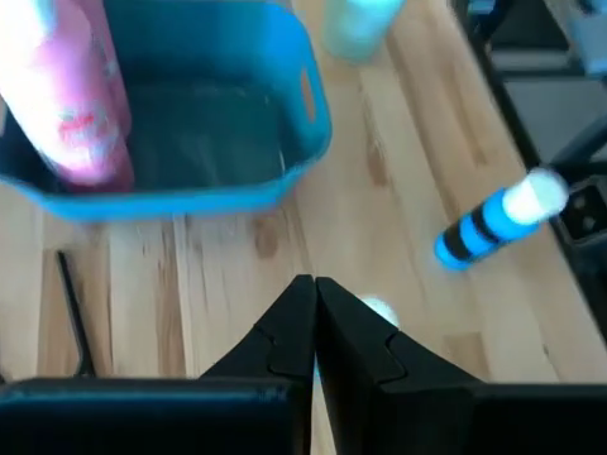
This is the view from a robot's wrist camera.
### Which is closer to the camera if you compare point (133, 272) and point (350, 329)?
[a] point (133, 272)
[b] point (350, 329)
[b] point (350, 329)

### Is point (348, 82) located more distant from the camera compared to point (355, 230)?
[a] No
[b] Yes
[b] Yes

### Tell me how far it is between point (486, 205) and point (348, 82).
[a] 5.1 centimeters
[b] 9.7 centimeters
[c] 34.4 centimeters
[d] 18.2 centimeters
[d] 18.2 centimeters

